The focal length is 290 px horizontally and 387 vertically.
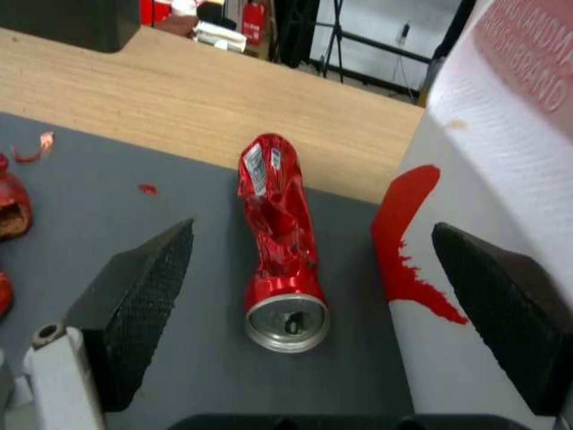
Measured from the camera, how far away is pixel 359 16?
2.08m

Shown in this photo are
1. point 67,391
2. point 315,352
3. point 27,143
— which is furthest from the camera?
point 27,143

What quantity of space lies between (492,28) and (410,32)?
2.33 m

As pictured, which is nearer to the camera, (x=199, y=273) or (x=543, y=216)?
(x=543, y=216)

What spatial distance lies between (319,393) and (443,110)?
0.525ft

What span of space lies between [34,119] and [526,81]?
15.20 inches

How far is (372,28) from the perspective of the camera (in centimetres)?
212.1

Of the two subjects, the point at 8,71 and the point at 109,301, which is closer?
the point at 109,301

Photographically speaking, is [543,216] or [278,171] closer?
[543,216]

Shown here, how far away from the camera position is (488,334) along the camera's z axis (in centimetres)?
9.0

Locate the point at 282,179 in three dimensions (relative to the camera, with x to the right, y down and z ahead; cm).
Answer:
(-0.5, -2.3, 23.9)

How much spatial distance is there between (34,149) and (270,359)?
0.25 m

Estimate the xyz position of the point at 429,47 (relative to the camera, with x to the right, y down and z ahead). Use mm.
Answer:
(1076, -966, 2180)

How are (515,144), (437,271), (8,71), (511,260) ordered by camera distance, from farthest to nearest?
(8,71)
(437,271)
(515,144)
(511,260)

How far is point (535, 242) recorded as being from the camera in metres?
0.11

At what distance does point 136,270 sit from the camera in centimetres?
8.6

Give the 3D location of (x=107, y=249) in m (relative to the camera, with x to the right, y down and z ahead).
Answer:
(-0.135, 0.018, 0.216)

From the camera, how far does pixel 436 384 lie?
0.509 feet

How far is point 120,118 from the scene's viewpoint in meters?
0.31

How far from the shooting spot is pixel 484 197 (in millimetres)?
136

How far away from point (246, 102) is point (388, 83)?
222.6 cm

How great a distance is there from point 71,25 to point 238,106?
224 mm

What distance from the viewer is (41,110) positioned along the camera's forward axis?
0.960 ft
